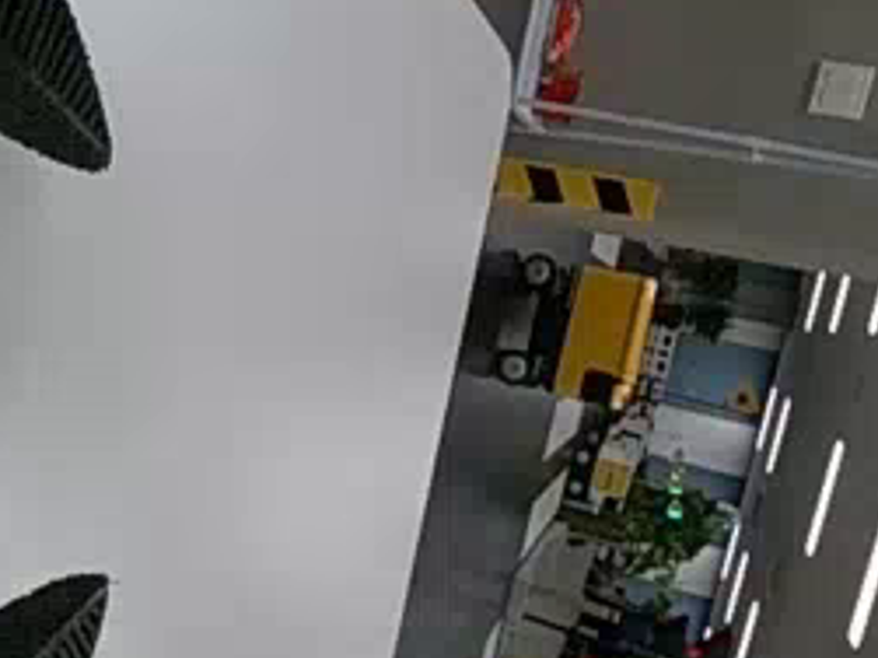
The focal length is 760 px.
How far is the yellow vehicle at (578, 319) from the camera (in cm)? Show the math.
True span ≈ 69.6 cm
Opposite edges: (562, 393), (591, 266)
Apparent span = √((591 − 562)² + (393 − 266)²) = 130 px
Depth = focal length × true span / apparent span = 760 × 69.6 / 130 = 406.9 cm
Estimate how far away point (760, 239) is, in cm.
202.9
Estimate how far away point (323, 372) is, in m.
0.393
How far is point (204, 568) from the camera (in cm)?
32.8
